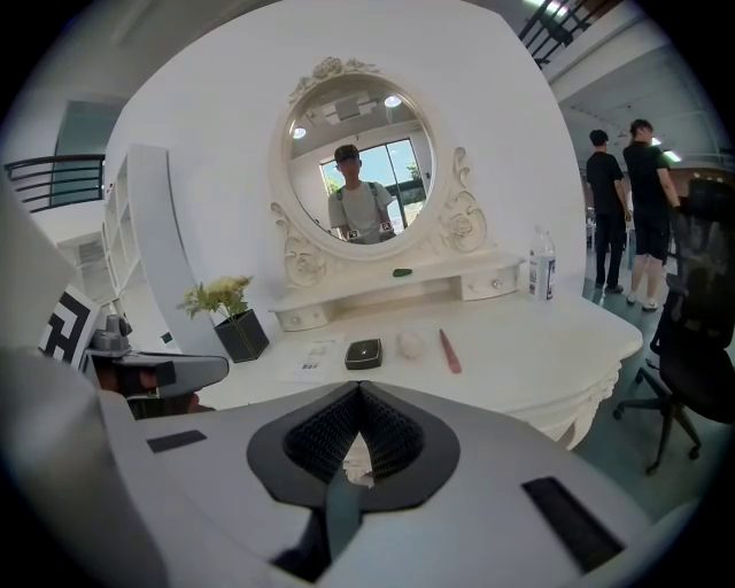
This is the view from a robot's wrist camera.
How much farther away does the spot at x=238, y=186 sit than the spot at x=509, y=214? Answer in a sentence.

The range offset of the spot at x=238, y=186 beyond the spot at x=509, y=214 is 8.0 cm.

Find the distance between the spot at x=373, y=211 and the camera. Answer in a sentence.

The picture puts the spot at x=373, y=211 at a depth of 50.1 cm.

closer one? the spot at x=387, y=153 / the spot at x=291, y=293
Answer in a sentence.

Of the spot at x=387, y=153 and the spot at x=291, y=293, the shallower in depth is the spot at x=387, y=153.

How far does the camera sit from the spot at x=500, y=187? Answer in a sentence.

The spot at x=500, y=187 sits 40.2 cm from the camera.

